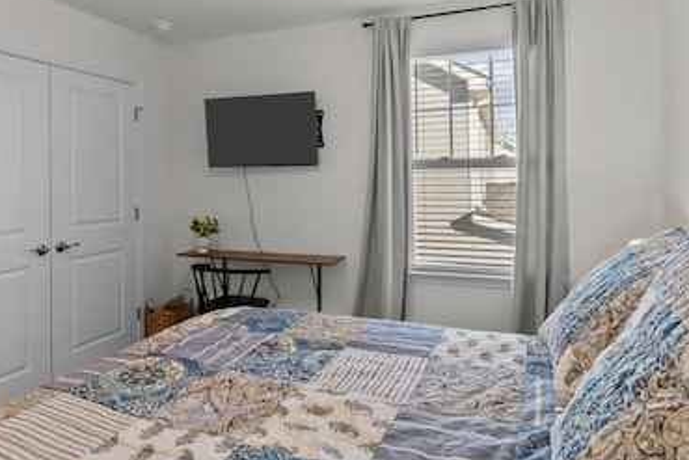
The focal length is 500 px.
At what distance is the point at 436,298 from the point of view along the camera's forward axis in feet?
11.5

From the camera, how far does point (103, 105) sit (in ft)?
11.1

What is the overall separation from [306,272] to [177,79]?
6.45 ft

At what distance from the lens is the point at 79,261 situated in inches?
130

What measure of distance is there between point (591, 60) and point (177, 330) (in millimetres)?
2791

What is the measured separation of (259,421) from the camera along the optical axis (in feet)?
4.38

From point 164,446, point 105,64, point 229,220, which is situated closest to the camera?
point 164,446

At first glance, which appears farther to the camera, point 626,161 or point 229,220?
point 229,220

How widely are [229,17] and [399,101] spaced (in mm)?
1347

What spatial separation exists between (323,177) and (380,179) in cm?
48

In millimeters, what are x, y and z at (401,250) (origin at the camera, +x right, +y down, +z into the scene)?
(366, 121, 3456)

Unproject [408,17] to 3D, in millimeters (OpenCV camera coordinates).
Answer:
(425, -1469, 3350)

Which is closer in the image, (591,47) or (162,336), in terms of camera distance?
(162,336)

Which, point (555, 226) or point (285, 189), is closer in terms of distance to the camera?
point (555, 226)

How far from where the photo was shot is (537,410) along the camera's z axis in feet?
4.59

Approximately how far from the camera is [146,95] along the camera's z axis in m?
3.78

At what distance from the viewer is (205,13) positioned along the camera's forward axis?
329 centimetres

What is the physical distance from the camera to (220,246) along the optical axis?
4.04 m

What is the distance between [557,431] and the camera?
110 cm

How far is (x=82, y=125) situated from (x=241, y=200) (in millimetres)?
1279

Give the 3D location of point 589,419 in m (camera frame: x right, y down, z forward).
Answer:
(0.44, 0.34, 0.97)

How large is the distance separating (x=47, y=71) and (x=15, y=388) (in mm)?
1946

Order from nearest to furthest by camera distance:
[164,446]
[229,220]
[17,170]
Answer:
[164,446] → [17,170] → [229,220]
